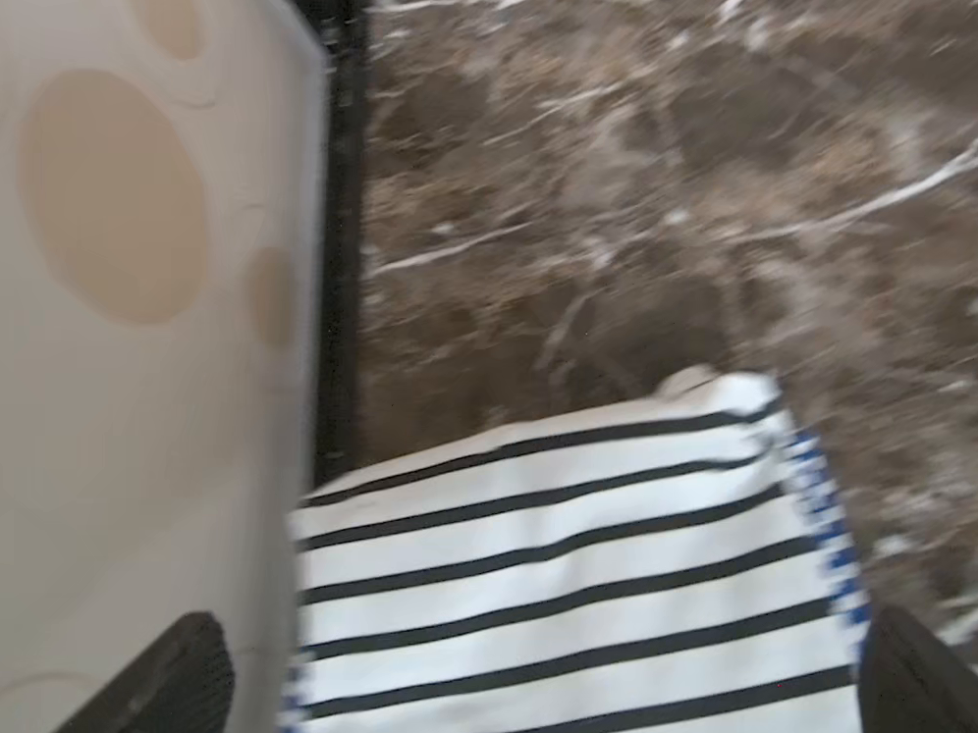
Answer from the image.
**Question:** The cloth at (583, 603) is on the left or the right of the end effector? Tell me briefly.
**Answer:** I'm going with right.

**Question:** Along the viewing direction, how far away is the cloth at (583, 603)? Tell me briefly.
**Answer:** 23.5 cm, roughly.

